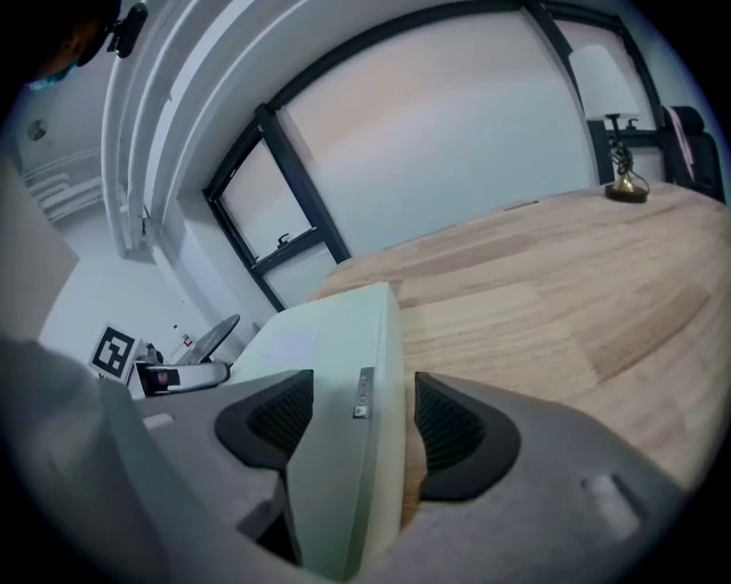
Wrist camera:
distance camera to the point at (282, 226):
108.4 cm
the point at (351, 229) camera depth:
96.6 cm
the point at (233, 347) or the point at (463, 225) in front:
The point at (463, 225)
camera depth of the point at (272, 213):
104.8 cm
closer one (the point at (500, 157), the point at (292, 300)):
The point at (500, 157)
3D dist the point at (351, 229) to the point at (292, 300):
85.7 cm
